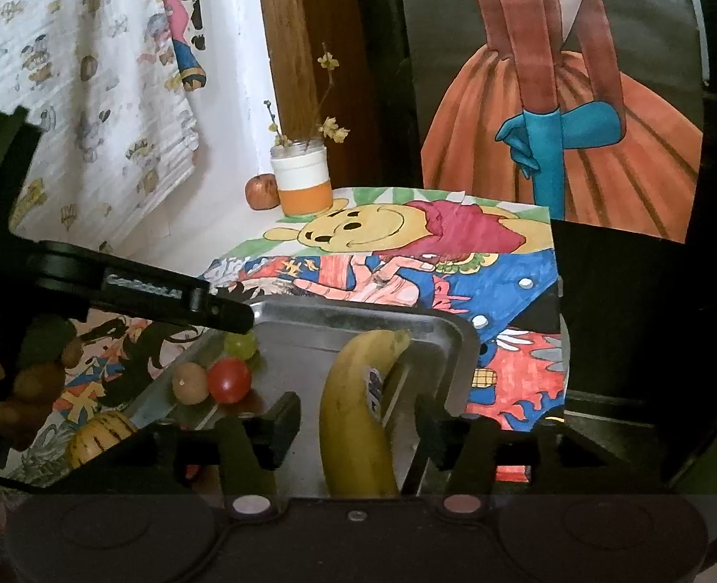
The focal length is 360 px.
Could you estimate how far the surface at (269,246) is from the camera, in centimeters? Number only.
45.1
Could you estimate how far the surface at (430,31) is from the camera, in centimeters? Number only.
56.2
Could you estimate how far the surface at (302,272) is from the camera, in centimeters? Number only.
35.3
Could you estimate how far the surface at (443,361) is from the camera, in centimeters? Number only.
22.4
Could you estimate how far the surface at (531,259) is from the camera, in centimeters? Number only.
27.2
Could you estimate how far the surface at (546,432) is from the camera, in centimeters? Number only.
7.6
